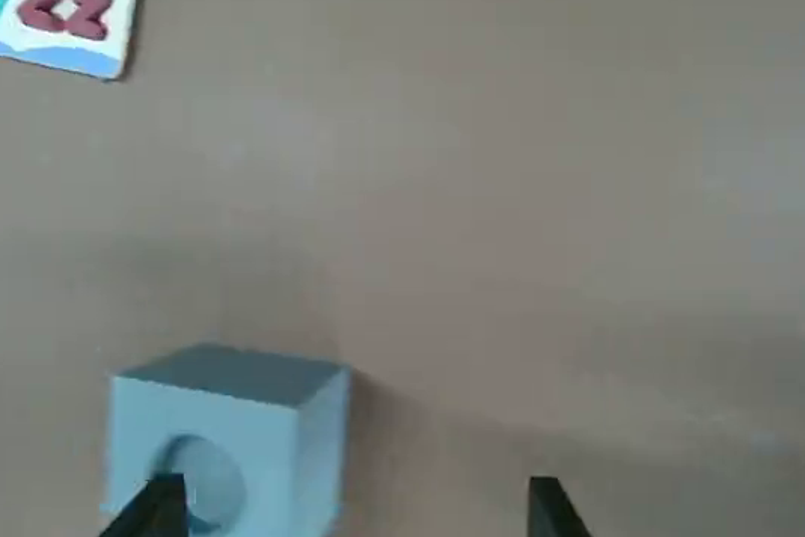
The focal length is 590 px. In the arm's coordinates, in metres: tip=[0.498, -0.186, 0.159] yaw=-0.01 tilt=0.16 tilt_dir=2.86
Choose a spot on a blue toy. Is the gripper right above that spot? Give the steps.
Blue toy: at (249, 423)
Spot straight below the gripper: (428, 364)
Gap right in the image ≈ -0.068 m
Gap up in the image ≈ -0.013 m
Image right, in the arm's axes = (cos(yaw), sin(yaw)) = (cos(-0.01), sin(-0.01)) = (1.000, -0.010)
Image up, in the arm's axes = (-sin(yaw), cos(yaw)) = (0.010, 1.000)
Move = gap right · image right + gap up · image up = -0.068 · (1.000, -0.010) + (-0.013) · (0.010, 1.000) = (-0.068, -0.012) m
New position = tip + move = (0.498, -0.186) + (-0.068, -0.012) = (0.430, -0.198) m
Length of the move = √((-0.068)² + (-0.012)²) = 0.069 m
Lined up (within 0.02 m)? 0.069 ≥ 0.02, so no
